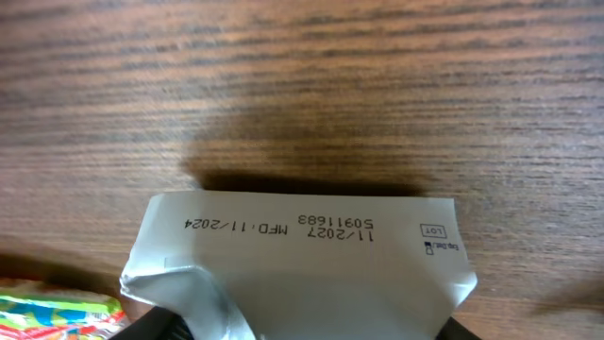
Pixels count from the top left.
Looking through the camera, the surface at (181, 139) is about 3 inches away.
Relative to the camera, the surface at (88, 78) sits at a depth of 3 inches.
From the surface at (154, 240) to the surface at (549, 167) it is 4 inches.
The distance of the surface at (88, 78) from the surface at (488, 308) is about 6 inches.
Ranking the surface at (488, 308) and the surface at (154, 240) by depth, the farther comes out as the surface at (488, 308).
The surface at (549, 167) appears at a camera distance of 3 inches.
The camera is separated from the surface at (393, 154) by 3 inches.
